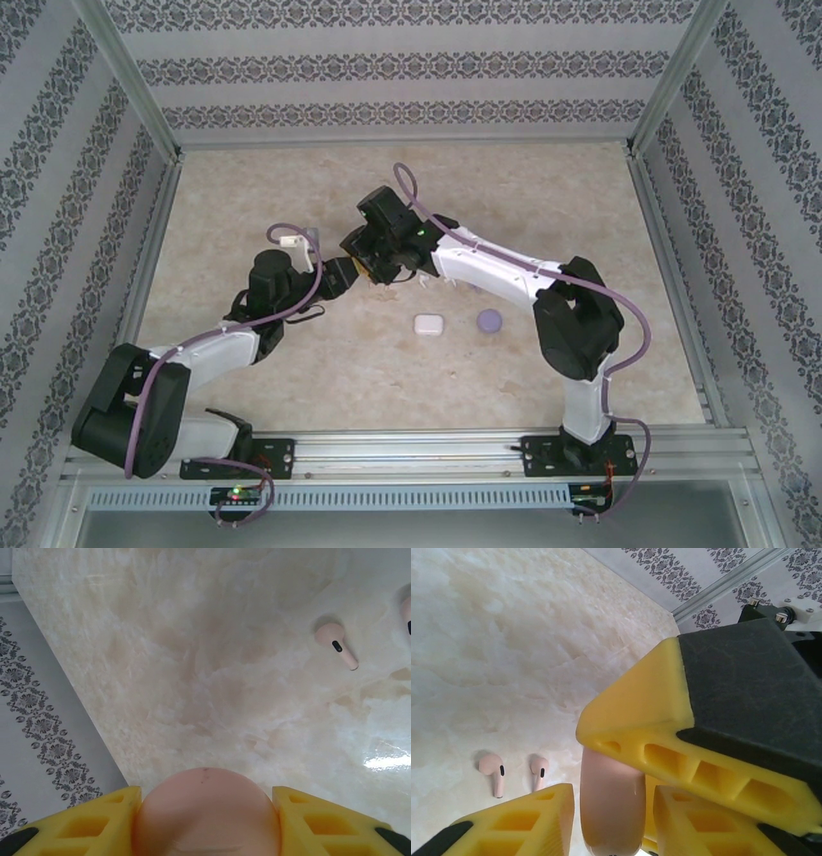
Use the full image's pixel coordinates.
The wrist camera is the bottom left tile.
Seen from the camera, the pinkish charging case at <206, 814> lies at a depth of 7.7 cm.
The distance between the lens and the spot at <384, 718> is 15.8 cm.
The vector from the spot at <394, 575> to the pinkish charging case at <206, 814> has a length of 14.9 cm.
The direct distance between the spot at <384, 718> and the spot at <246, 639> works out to 11.0 cm.
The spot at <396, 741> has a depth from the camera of 15.9 cm.
